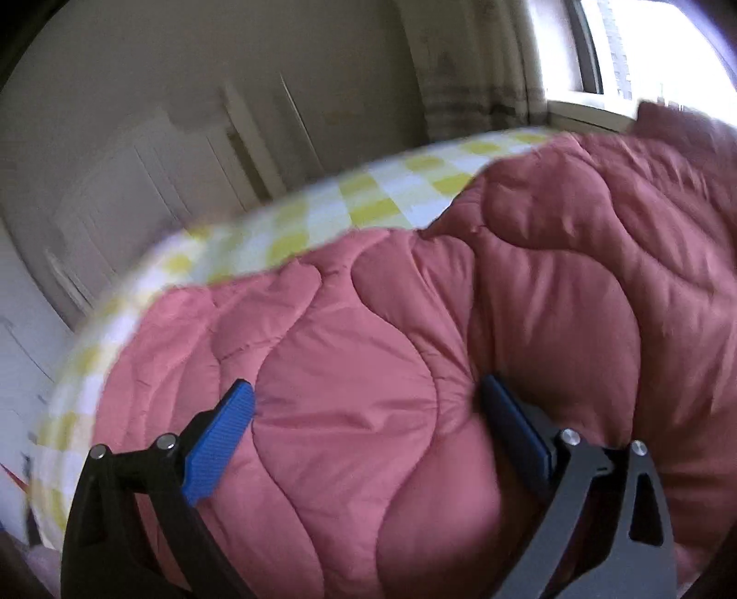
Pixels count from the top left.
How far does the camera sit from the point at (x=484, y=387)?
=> 4.1 inches.
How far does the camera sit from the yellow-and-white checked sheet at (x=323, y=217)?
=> 15.3 inches.
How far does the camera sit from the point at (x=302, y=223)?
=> 15.6 inches.
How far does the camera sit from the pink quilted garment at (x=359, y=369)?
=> 4.7 inches.
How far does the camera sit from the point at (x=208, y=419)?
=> 3.2 inches.
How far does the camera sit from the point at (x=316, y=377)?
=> 4.8 inches.
